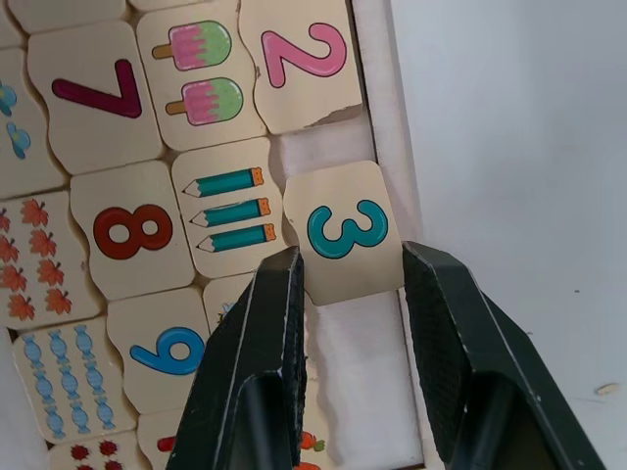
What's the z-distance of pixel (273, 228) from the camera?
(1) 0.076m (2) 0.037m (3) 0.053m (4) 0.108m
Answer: 4
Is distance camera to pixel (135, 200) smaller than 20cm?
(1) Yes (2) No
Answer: 1
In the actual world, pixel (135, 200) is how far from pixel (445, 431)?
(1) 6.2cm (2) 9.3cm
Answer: 2
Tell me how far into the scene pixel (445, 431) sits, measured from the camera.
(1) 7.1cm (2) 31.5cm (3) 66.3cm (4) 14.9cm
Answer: 1
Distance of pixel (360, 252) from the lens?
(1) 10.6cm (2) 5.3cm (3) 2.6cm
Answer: 1
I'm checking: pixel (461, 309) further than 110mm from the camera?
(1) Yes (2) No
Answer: 2
